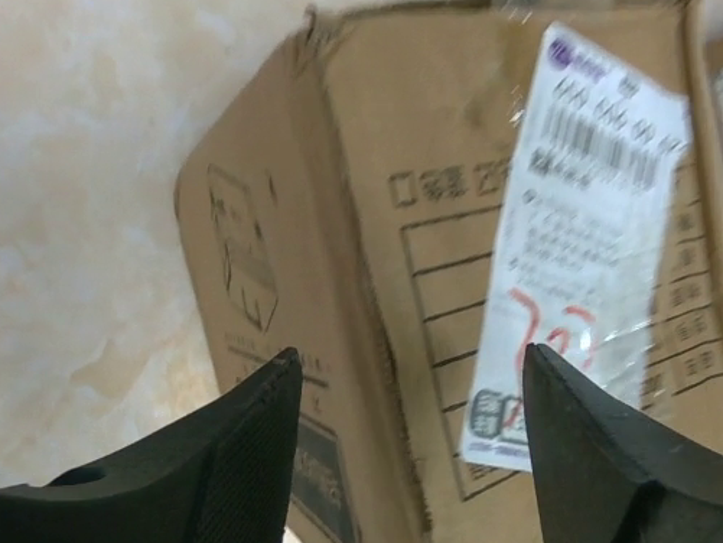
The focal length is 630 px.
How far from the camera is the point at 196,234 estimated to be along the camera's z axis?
0.33m

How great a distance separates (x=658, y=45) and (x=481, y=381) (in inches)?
5.06

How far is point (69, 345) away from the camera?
36.0 cm

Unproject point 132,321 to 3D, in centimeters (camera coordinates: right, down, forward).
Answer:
(-13.1, 2.9, 37.0)

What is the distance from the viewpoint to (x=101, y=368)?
365mm

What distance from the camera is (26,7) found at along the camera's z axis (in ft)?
1.16

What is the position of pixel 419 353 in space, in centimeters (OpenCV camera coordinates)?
(1.5, 2.1, 16.0)

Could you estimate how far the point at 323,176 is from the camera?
0.16 meters

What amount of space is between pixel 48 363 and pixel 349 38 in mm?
280

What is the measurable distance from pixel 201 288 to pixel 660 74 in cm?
25.3

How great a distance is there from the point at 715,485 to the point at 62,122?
0.37 metres

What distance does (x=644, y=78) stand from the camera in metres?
0.20

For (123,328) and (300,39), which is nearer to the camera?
(300,39)

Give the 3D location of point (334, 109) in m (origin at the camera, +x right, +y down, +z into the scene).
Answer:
(-0.006, -0.040, 0.157)

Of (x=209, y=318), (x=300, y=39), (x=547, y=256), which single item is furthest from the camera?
(x=209, y=318)

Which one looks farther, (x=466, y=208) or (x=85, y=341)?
(x=85, y=341)

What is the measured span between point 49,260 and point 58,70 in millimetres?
105

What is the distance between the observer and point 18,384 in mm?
352

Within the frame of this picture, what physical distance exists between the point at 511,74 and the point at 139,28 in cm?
27.1

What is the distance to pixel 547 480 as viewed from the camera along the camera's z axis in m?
0.12

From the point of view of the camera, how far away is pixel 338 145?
0.16 metres

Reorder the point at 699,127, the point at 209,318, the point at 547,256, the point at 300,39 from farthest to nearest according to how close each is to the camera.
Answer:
1. the point at 209,318
2. the point at 699,127
3. the point at 547,256
4. the point at 300,39

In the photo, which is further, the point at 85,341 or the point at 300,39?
the point at 85,341
